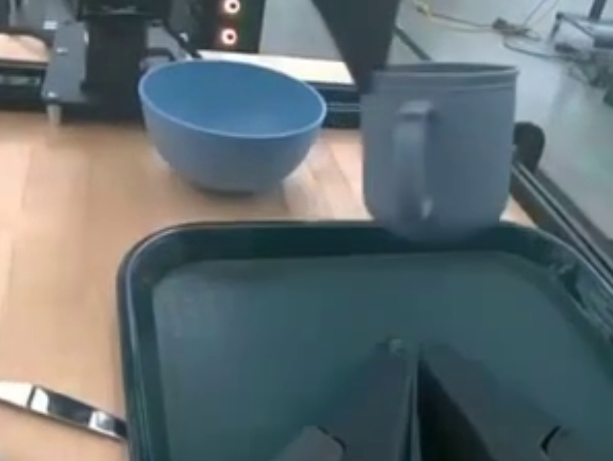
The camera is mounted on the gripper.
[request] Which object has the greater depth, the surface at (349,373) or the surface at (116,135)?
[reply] surface at (116,135)
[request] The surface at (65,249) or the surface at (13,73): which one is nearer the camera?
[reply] surface at (65,249)
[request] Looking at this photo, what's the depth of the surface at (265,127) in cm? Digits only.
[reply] 61.4
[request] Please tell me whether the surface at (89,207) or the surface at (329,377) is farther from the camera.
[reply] surface at (89,207)
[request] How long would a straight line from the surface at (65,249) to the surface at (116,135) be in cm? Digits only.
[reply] 17.9
